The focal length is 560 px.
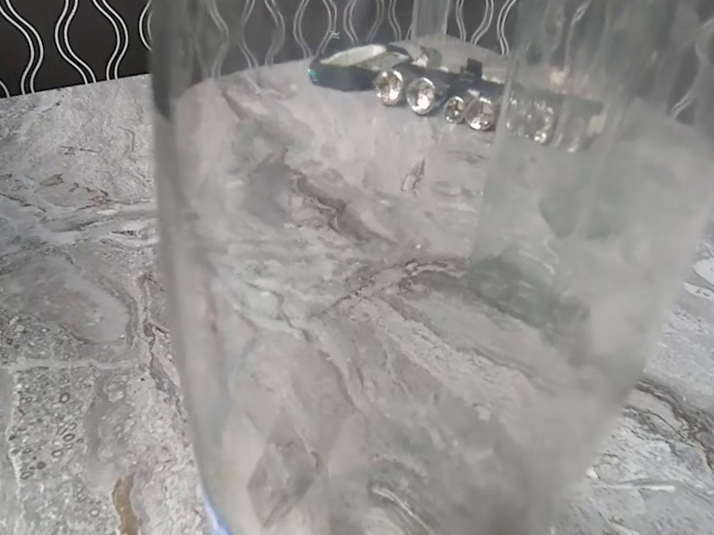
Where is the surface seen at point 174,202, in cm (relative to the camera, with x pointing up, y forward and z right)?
(3.5, 32.5, -10.7)

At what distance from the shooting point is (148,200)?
1.158ft

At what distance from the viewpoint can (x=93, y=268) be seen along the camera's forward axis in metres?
0.294

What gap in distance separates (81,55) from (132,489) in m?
0.497

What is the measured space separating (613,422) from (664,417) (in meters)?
0.023

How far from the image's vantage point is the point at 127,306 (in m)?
0.271

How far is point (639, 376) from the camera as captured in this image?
25.1 cm

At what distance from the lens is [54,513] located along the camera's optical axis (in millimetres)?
183

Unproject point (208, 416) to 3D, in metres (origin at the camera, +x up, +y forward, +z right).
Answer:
(-0.055, 0.216, -0.059)

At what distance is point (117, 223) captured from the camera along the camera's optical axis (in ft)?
1.077

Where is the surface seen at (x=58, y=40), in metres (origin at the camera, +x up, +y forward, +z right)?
(0.204, 0.543, -0.290)

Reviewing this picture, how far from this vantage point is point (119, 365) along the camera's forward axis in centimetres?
23.9

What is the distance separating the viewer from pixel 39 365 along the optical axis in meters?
0.236

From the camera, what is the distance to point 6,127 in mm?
426
